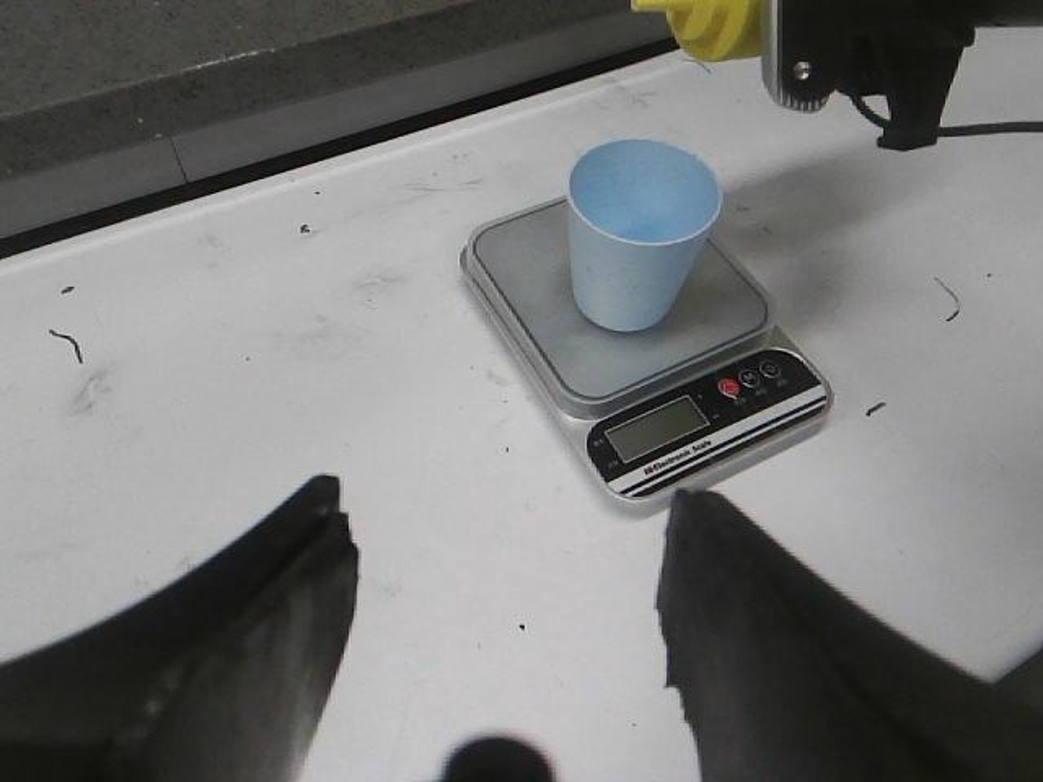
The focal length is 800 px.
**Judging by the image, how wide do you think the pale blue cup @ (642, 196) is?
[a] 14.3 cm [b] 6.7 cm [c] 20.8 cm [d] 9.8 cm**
b

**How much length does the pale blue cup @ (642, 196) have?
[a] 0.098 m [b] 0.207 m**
a

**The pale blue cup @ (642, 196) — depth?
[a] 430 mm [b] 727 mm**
a

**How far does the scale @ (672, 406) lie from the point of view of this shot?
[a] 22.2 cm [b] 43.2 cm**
b

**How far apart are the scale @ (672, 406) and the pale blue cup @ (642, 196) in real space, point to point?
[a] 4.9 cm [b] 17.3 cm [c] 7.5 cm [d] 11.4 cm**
d

